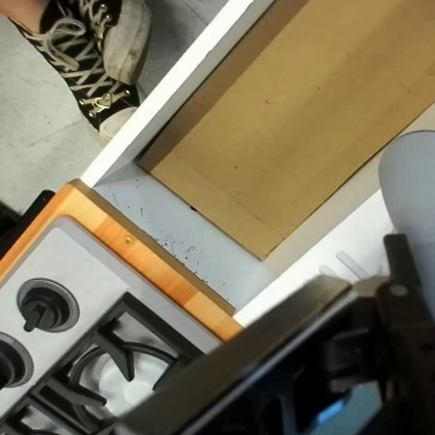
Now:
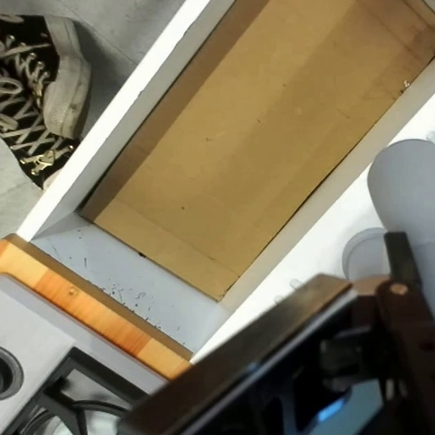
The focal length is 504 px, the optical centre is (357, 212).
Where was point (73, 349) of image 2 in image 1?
[126, 294]
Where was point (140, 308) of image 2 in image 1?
[190, 261]
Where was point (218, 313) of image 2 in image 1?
[261, 272]
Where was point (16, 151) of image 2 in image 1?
[75, 91]
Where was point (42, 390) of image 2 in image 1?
[96, 328]
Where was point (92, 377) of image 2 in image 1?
[141, 322]
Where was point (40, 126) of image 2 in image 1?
[100, 69]
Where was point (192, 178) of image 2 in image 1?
[248, 139]
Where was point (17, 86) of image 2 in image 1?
[80, 28]
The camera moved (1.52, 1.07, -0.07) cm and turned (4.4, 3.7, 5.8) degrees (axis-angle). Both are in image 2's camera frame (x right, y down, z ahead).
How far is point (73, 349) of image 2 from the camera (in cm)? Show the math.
In image 1: (126, 294)
Lens distortion: small
With the camera's turn undone = (126, 294) rotated by (-4.4, -3.7, -5.8) degrees = (93, 364)
Parallax in x = 93 - 73 = 20 px
Pixels from centre = 93 - 357 = -264 px
Depth = (focal length × move right - pixels from centre × move ahead) / parallax = (504 × 1.52 - (-264) × (-0.07)) / 20 = (766.08 - 18.48) / 20 = 747.6 / 20 = 37.4 cm
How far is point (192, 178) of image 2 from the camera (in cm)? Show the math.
In image 1: (248, 139)
Lens distortion: small
With the camera's turn undone = (248, 139) rotated by (-4.4, -3.7, -5.8) degrees = (209, 190)
Parallax in x = 209 - 192 = 17 px
Pixels from centre = 209 - 357 = -148 px
Depth = (focal length × move right - pixels from centre × move ahead) / parallax = (504 × 1.52 - (-148) × (-0.07)) / 17 = (766.08 - 10.36) / 17 = 755.72 / 17 = 44.5 cm
